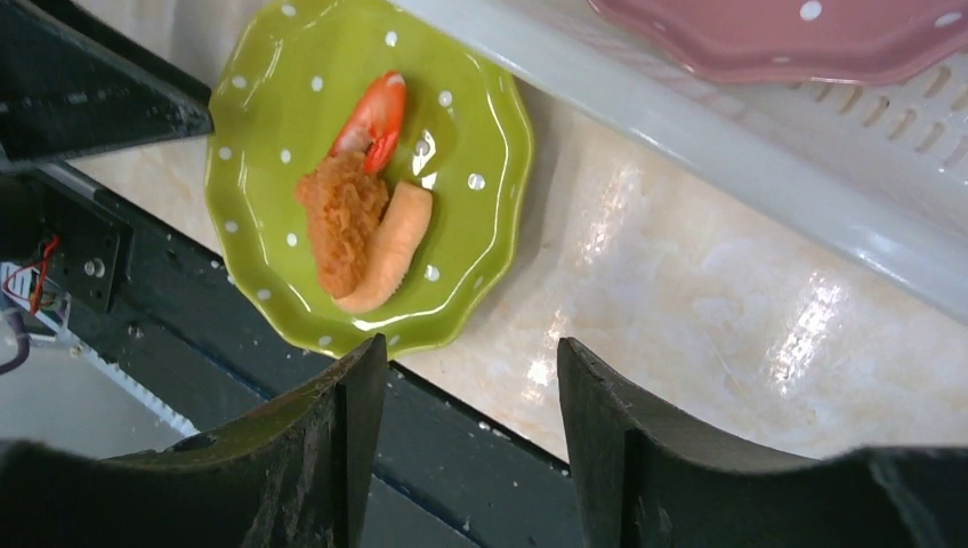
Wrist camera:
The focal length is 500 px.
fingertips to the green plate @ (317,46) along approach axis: 0.178 m.
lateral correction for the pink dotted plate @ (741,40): Right.
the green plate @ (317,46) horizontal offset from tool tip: Left by 0.083 m.
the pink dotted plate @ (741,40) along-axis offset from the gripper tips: 0.100 m.
